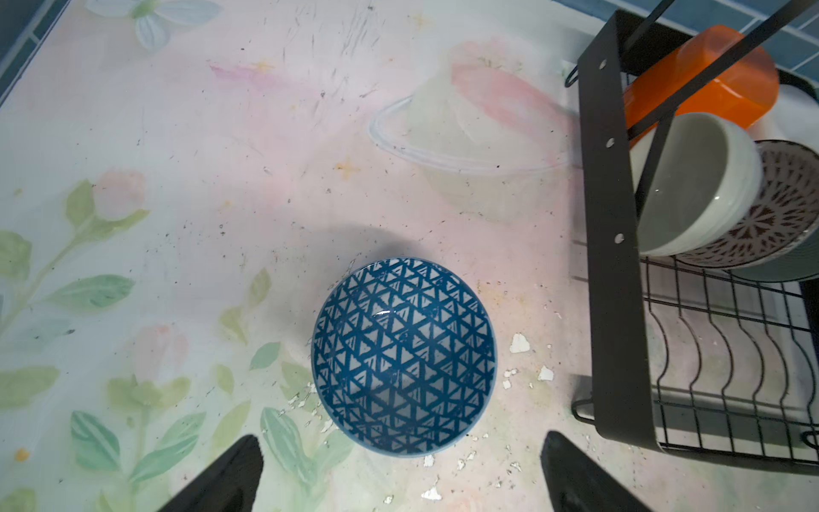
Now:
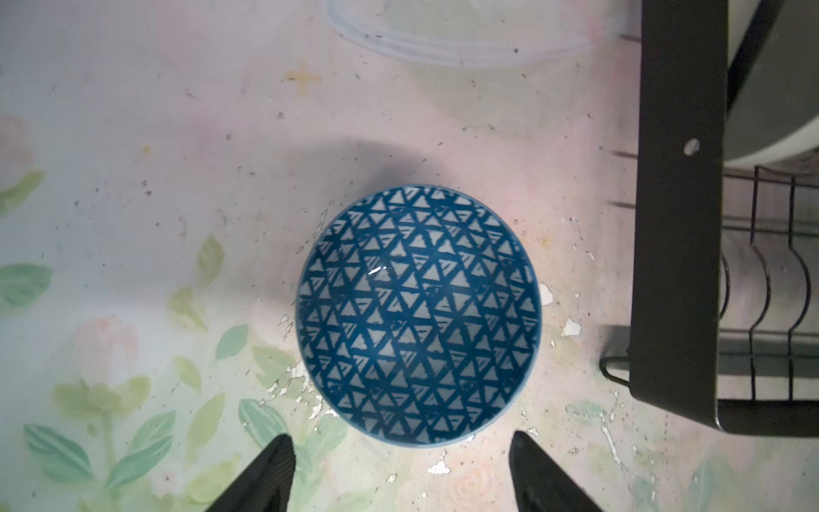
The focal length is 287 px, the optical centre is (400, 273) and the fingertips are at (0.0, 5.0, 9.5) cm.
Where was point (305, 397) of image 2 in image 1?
[319, 411]
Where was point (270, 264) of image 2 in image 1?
[306, 296]
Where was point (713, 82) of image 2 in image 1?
[627, 198]
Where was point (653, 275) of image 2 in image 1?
[604, 330]
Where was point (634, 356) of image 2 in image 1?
[596, 396]
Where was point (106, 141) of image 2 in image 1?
[199, 194]
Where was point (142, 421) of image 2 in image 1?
[175, 419]
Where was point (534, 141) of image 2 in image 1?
[512, 226]
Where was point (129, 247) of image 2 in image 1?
[199, 271]
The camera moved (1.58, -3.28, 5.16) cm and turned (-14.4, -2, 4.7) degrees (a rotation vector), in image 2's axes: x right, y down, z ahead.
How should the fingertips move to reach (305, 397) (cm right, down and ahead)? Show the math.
In image 1: (319, 411)
Lens distortion: small
Corrected for the turn = (319, 411) rotated by (14.4, 2, -4.7) degrees = (344, 335)
Parallax in y = 335 - 397 = -62 px
Pixels from centre = 335 - 273 = 62 px
Depth = (focal length * move down - pixels from centre * move ahead) / parallax = (287 * (-3.28) - 62 * 5.16) / (-62) = (-941.36 - 319.92) / (-62) = -1261.28 / (-62) = 20.3 cm
Right of the camera ~ -6.7 cm
Down from the camera ~ 8.1 cm
Offset = (right, down, depth) - fingertips = (-6.7, 8.1, 20.3) - (0.0, 5.0, 9.5) = (-6.7, 3.1, 10.8) cm
Between the fingers? no
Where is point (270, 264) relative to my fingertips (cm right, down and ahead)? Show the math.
In image 1: (306, 296)
Lens distortion: small
Corrected for the turn = (306, 296) rotated by (14.4, 2, -4.7) degrees = (316, 231)
Parallax in x = 316 - 270 = 46 px
Pixels from centre = 316 - 400 = -84 px
Depth = (focal length * move right - pixels from centre * move ahead) / parallax = (287 * 1.58 - (-84) * 5.16) / 46 = (453.46 - (-433.44)) / 46 = 886.9 / 46 = 19.3 cm
Right of the camera = (x - centre x) * depth / focal length = (270 - 400) * 19.3 / 287 = -8.7 cm
Down from the camera = (y - centre y) * depth / focal length = (264 - 273) * 19.3 / 287 = -0.6 cm
Offset = (right, down, depth) - fingertips = (-8.7, -0.6, 19.3) - (0.0, 5.0, 9.5) = (-8.7, -5.6, 9.8) cm
Between the fingers? no
